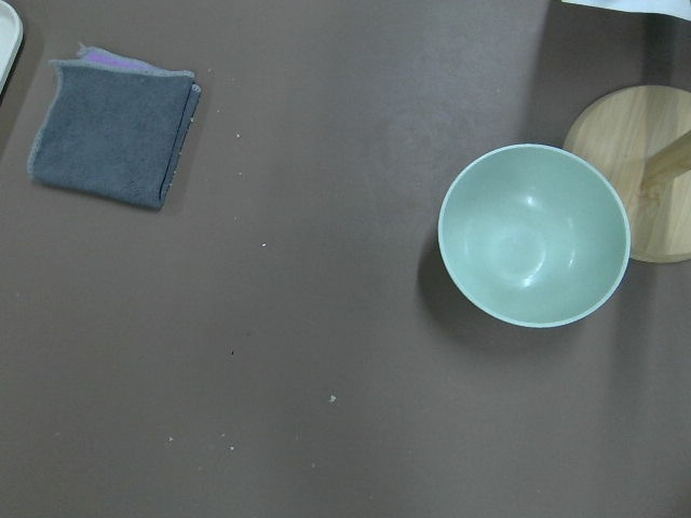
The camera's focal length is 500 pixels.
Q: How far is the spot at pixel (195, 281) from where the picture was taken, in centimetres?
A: about 42.0 centimetres
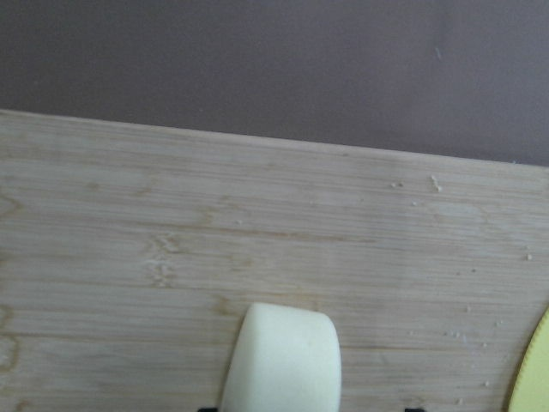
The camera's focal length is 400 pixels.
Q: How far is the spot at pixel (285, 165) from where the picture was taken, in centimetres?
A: about 16.1 centimetres
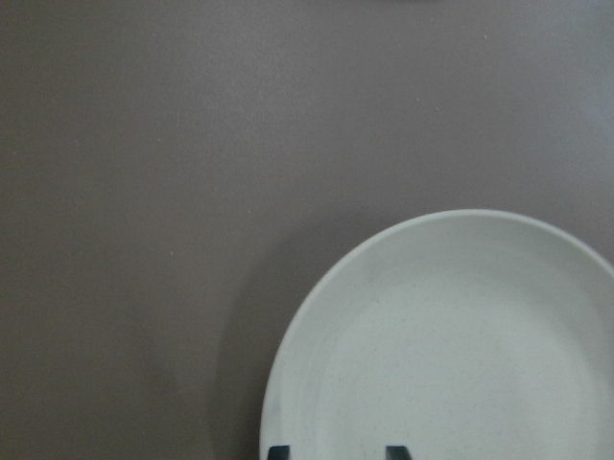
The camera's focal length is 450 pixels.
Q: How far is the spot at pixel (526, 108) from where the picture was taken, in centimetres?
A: about 31.4 centimetres
